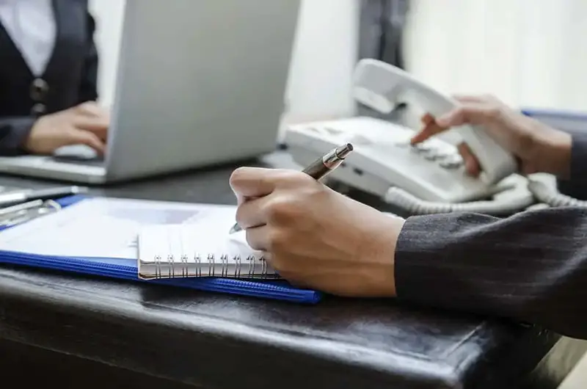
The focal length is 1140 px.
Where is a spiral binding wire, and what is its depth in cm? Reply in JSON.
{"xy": [213, 267], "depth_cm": 86.4}
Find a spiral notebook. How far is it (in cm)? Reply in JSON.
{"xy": [200, 252], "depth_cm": 87.8}
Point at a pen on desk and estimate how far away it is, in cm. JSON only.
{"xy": [320, 168], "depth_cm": 89.4}
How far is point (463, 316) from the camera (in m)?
0.817
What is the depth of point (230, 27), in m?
1.299
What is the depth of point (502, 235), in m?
0.838
